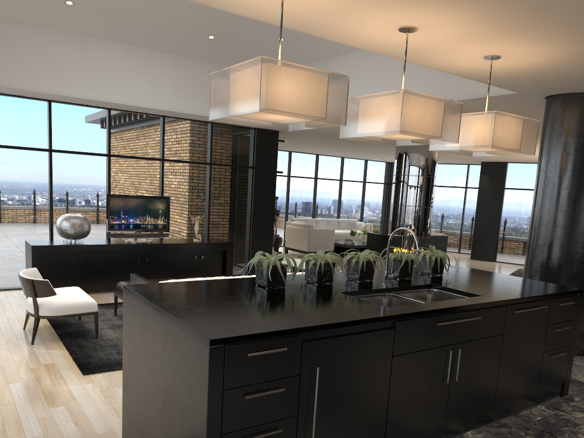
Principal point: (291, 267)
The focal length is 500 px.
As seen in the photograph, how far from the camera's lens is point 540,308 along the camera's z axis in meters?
3.45

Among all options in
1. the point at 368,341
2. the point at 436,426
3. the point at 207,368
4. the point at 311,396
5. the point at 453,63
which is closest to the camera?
the point at 207,368

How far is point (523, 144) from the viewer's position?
12.0 feet

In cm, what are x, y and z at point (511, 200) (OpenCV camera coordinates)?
(597, -181, 1368)

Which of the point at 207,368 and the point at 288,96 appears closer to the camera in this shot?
the point at 207,368

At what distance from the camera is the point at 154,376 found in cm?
260

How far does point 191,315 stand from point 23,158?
607cm

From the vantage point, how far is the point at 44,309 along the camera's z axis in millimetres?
5015

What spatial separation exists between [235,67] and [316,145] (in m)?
9.58

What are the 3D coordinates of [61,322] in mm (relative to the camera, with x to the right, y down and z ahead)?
(-2640, 634, 5777)

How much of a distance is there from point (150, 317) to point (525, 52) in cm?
311

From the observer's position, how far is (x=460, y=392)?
3112 millimetres

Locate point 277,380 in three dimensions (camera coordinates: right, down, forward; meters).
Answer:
(-0.07, 0.51, 2.28)

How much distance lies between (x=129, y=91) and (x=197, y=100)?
1.04 m

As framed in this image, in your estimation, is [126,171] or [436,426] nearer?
[436,426]

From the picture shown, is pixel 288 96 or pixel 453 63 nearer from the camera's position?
pixel 288 96

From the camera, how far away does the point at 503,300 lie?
127 inches

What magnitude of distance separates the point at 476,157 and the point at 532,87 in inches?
338

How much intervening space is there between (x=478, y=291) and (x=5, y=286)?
6643 mm

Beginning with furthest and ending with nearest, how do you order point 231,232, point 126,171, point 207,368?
point 231,232, point 126,171, point 207,368

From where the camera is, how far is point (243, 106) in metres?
2.50

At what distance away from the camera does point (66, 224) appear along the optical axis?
703cm

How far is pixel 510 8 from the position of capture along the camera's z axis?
9.03 ft
